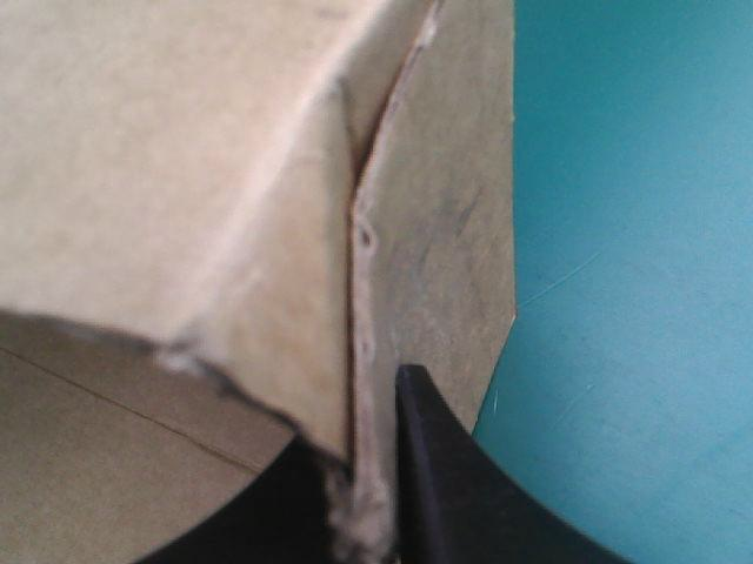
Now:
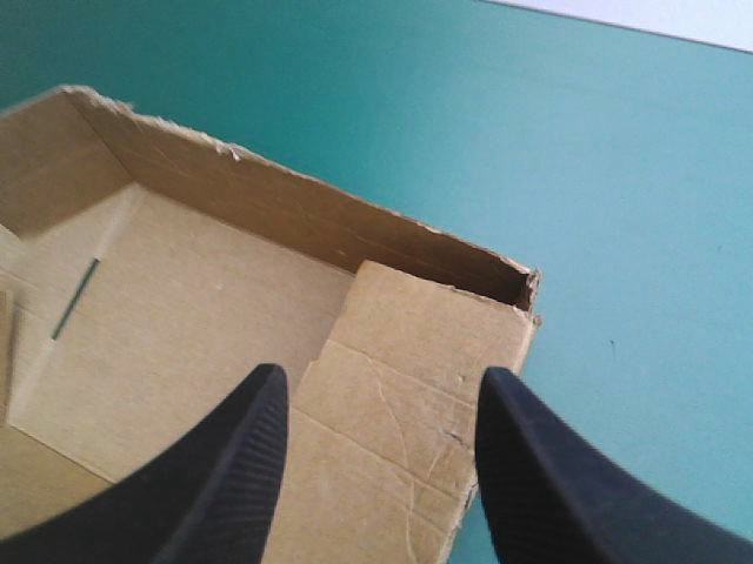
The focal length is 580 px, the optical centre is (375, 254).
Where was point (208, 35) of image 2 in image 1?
out of view
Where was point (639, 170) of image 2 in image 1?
out of view
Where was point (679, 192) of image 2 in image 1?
out of view
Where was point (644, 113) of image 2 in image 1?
out of view
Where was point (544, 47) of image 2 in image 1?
out of view
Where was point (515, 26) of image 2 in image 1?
out of view
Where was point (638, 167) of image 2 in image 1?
out of view
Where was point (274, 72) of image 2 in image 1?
out of view
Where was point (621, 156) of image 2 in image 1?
out of view
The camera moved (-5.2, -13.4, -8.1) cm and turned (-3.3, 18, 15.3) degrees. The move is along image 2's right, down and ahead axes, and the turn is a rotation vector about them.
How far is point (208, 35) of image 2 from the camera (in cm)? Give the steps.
Match in image 1: out of view, so can't triangulate
Depth by eye ≈ 44.7 cm
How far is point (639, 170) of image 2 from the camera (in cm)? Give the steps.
Match in image 1: out of view, so can't triangulate
Depth by eye ≈ 37.2 cm
